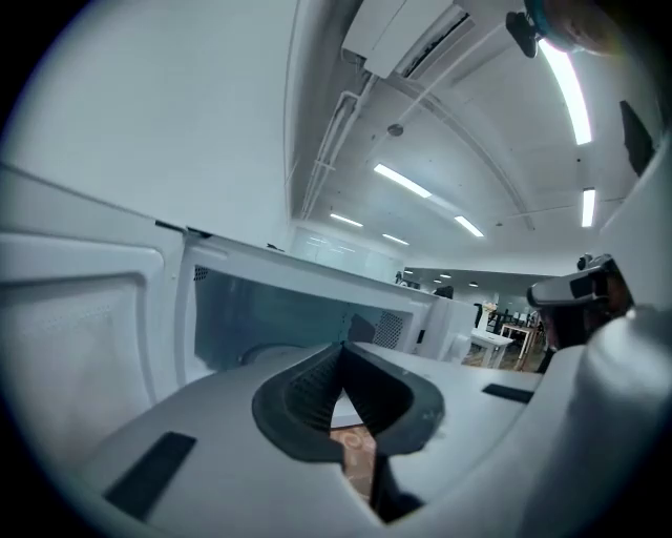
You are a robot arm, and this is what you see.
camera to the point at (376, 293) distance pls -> 18.3 centimetres
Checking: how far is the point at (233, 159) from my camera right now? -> 61.8 centimetres
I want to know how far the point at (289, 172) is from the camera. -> 210.6 centimetres
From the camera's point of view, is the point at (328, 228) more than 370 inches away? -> No
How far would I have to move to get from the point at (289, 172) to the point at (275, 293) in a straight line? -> 233.9 centimetres
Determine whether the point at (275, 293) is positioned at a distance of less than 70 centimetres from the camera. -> Yes
